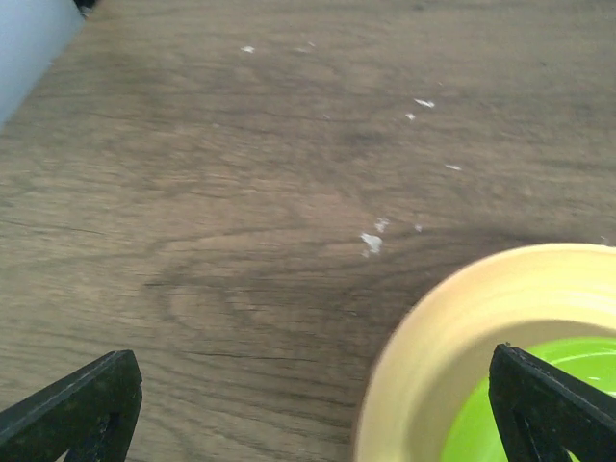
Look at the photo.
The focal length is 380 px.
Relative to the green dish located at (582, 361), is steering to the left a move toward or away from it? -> Away from.
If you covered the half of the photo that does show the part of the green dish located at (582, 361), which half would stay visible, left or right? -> Left.
